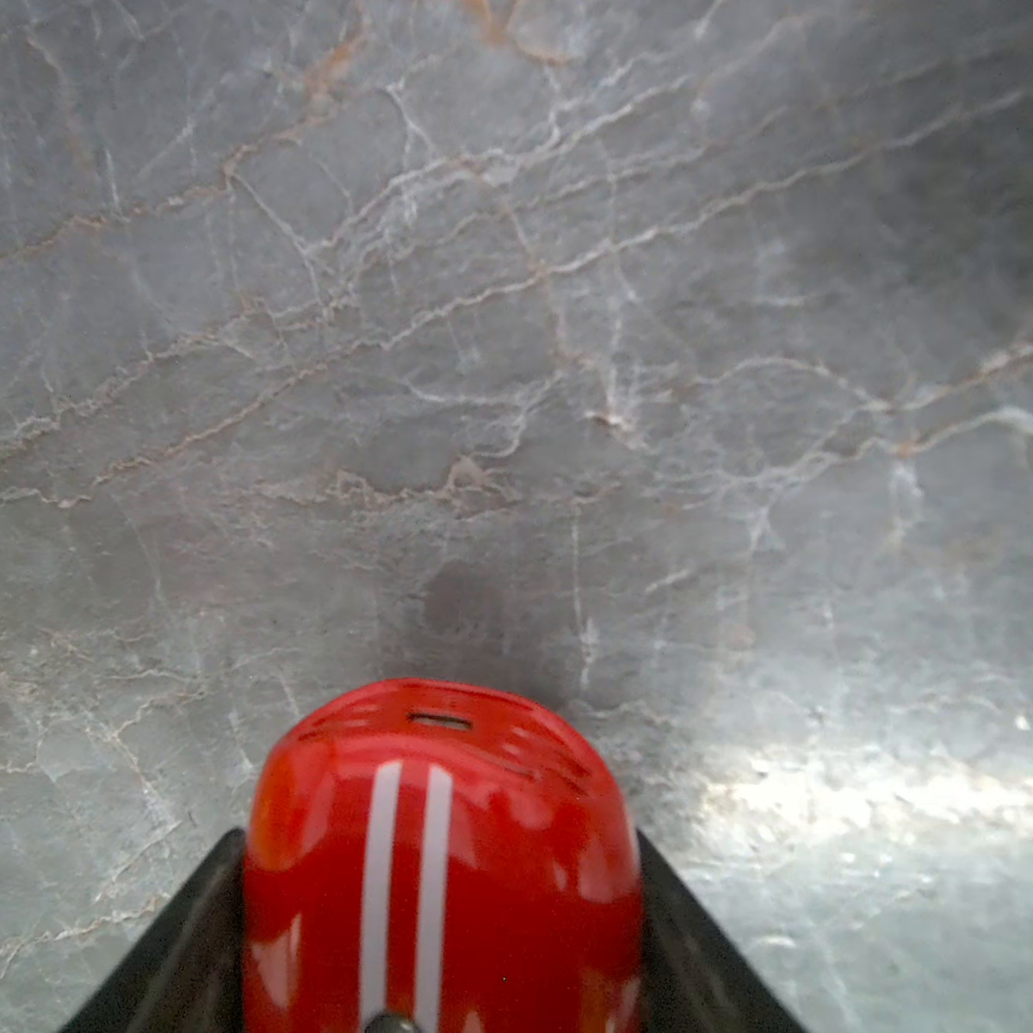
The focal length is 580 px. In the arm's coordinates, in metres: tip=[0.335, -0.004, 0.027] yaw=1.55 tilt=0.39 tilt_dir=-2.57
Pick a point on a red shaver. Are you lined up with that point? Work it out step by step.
Red shaver: at (441, 787)
Where the gripper would land: (434, 849)
Gap right in the picture ~ 0.005 m
Gap up in the picture ~ 0.025 m
Picture right, in the arm's axes = (cos(yaw), sin(yaw)) = (cos(1.55), sin(1.55)) = (0.021, 1.000)
Picture up, in the arm's axes = (-sin(yaw), cos(yaw)) = (-1.000, 0.021)
Move = gap right * picture right + gap up * picture up = 0.005 * (0.021, 1.000) + 0.025 * (-1.000, 0.021) = (-0.025, 0.006) m
Target = tip + move = (0.335, -0.004) + (-0.025, 0.006) = (0.310, 0.002) m
Distance to move = sqrt((-0.025)**2 + 0.006**2) = 0.026 m
Lined up (within 0.02 m)? 0.026 >= 0.02, so no
